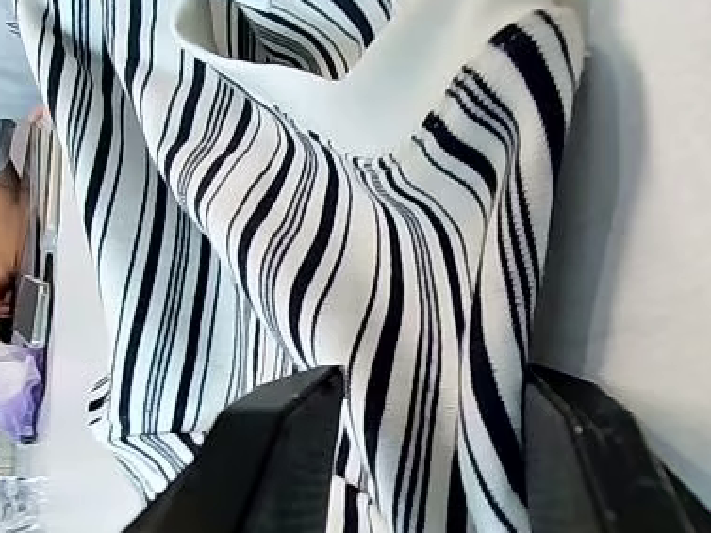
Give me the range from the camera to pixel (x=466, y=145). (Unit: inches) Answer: 4.0 in from the camera.
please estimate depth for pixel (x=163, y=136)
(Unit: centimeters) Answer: Looks like 20.6 cm.
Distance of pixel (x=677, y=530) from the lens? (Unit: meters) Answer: 0.052 m, roughly.
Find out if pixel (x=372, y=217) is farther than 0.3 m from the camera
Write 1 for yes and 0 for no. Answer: 0
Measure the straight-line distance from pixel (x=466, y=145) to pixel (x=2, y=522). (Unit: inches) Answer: About 29.5 in, straight-line.
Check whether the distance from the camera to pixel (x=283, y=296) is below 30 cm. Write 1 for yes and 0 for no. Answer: 1
